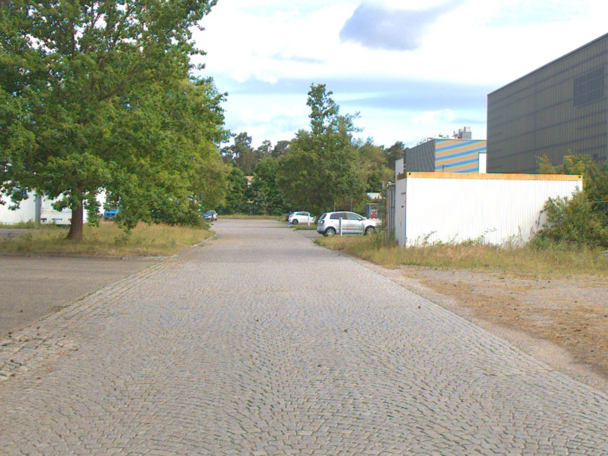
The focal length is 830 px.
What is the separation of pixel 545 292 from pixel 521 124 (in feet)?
141

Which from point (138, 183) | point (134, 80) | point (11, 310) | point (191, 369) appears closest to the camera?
point (191, 369)

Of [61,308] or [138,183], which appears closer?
[61,308]

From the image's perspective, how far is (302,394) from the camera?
731 cm

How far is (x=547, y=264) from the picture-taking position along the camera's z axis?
79.7 ft

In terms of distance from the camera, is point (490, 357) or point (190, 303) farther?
point (190, 303)

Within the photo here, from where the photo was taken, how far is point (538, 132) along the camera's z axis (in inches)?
2105

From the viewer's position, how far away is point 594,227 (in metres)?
28.7

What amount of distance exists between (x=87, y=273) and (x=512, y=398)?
50.2ft

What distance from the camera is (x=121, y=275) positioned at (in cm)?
1989

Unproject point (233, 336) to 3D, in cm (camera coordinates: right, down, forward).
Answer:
(-87, 129, 1041)

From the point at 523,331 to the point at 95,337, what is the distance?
5.55 m

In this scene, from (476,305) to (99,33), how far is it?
1763 centimetres

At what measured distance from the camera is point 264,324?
37.7 feet

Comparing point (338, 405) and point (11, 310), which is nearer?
point (338, 405)

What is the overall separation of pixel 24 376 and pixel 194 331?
3218 mm

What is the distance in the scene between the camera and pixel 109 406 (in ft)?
21.7

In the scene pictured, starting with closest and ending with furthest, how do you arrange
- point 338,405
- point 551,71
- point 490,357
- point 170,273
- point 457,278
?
point 338,405 → point 490,357 → point 457,278 → point 170,273 → point 551,71

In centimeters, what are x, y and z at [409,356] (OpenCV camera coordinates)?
(114, 133, 908)

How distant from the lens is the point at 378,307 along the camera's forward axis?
44.6ft

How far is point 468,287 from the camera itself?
17.7 meters

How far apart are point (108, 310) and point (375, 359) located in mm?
5854

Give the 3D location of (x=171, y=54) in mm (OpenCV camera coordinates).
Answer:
(-4457, -5582, 28011)
